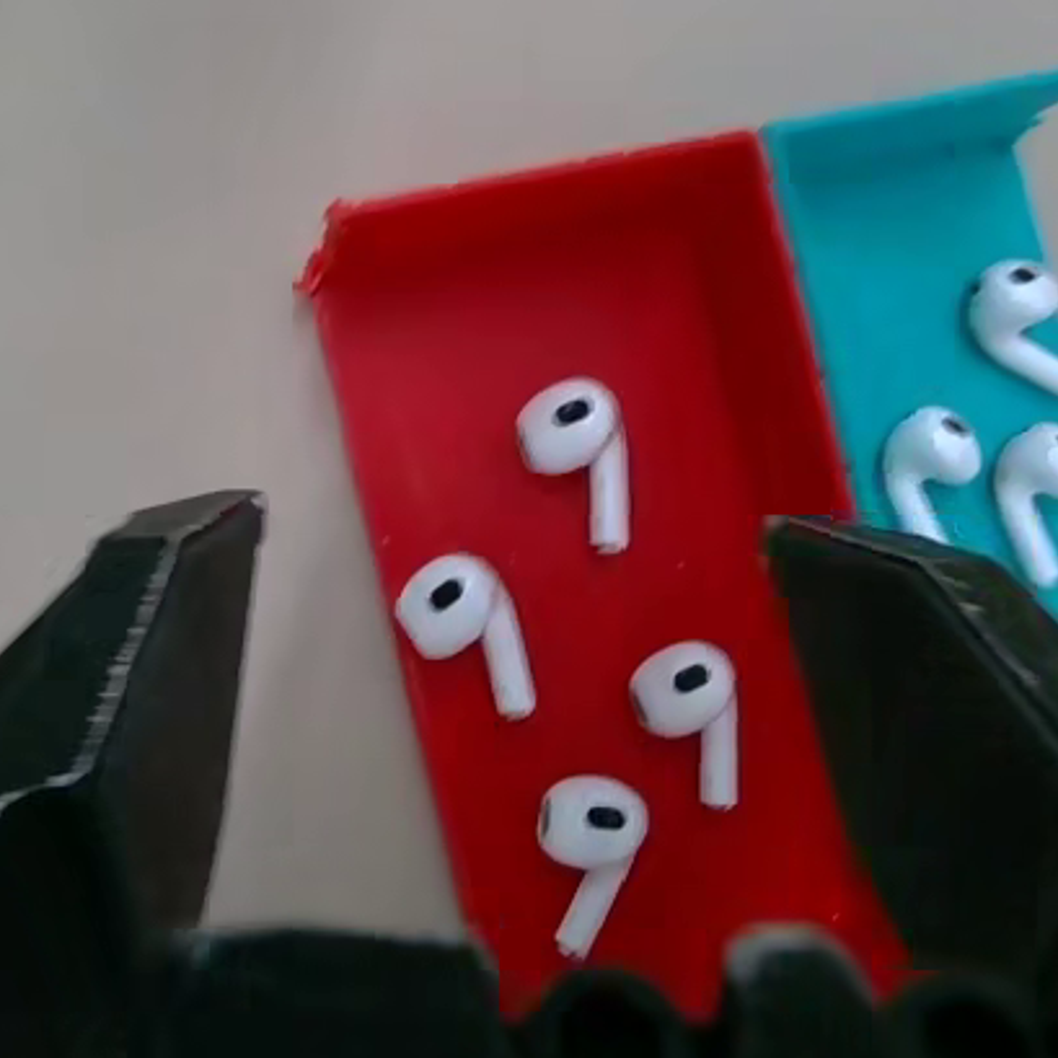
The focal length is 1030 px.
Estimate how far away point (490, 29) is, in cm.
18.6
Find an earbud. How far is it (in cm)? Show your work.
Pixel: (453, 604)
Edge pixels: (438, 659), (517, 620)
Size in the image = sqrt((517 - 438)^2 + (659 - 620)^2) = 88 px
Actual size ≈ 1.5 cm
Distance from the camera = focal length * actual size / size in the image = 1030 * 1.5 / 88 = 17.6 cm
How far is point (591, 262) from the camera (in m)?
0.184
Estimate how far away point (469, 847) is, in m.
0.175
